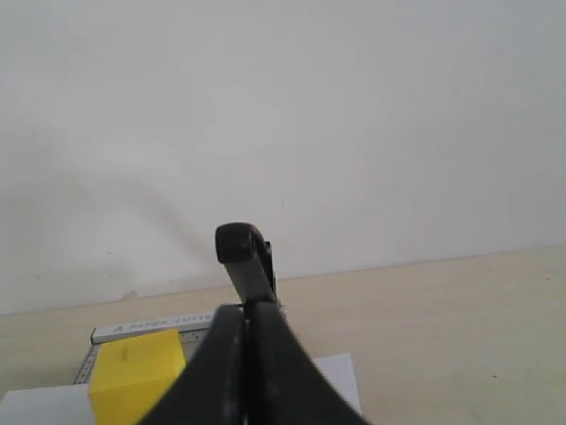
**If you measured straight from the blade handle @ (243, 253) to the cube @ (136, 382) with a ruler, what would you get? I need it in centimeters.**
17.4 centimeters

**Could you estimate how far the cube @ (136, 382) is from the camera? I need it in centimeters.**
37.2 centimeters

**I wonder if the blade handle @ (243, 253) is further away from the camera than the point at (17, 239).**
no

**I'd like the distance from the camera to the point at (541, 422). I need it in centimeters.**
42.8 centimeters

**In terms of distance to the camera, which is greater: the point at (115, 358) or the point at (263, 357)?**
the point at (115, 358)

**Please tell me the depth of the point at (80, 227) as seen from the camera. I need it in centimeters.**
67.0 centimeters

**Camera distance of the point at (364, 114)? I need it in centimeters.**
61.9 centimeters

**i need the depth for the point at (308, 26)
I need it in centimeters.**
58.4 centimeters

